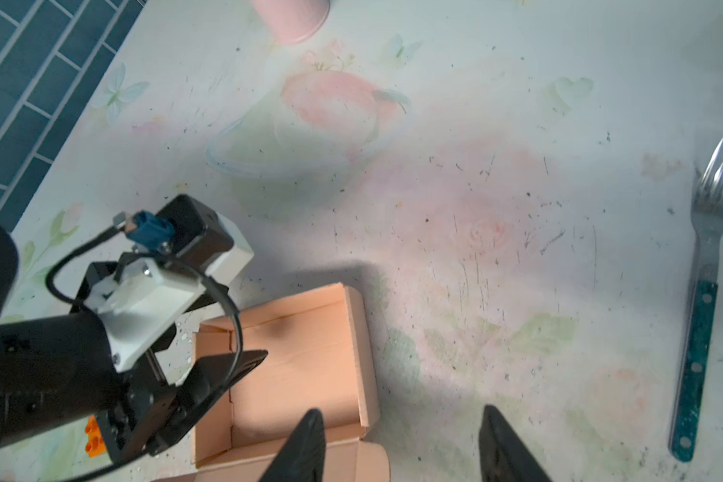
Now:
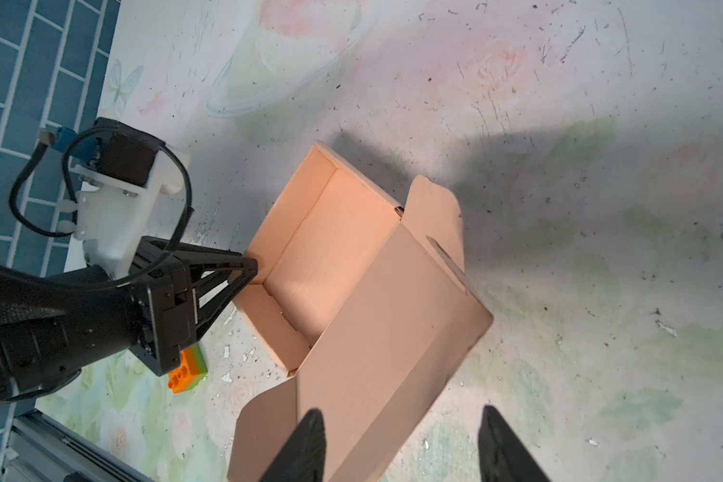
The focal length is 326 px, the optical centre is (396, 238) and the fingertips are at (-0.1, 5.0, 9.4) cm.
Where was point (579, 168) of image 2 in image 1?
[538, 356]
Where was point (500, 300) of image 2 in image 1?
[447, 459]
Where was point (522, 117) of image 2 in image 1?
[499, 289]
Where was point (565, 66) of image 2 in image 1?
[543, 258]
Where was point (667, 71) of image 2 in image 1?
[621, 298]
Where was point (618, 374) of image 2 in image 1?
out of view
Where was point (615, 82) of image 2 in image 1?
[580, 290]
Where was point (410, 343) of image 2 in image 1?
out of view
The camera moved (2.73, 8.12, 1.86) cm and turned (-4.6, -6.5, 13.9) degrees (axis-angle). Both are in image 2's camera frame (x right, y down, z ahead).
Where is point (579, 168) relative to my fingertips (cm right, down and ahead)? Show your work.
In image 1: (538, 356)
Lens distortion: small, but non-square pixels can throw off triangulation
Depth by eye ≈ 22.9 cm
Right of the camera ≈ 12.8 cm
Down from the camera ≈ -4.7 cm
From the fingertips = (right, down, depth) − fingertips = (12.8, -4.7, 22.9) − (-0.1, 5.0, 9.4) = (12.9, -9.7, 13.5) cm
Is that point where the fingertips would close? no
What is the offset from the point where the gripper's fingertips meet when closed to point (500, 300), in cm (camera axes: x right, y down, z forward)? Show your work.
In image 1: (447, 459)
Lens distortion: small, but non-square pixels can throw off triangulation
Depth by eye ≈ 23.7 cm
Right of the camera ≈ 7.6 cm
Down from the camera ≈ 4.2 cm
From the fingertips = (right, down, depth) − fingertips = (7.6, 4.2, 23.7) − (-0.1, 5.0, 9.4) = (7.7, -0.8, 14.3) cm
Is that point where the fingertips would close? no
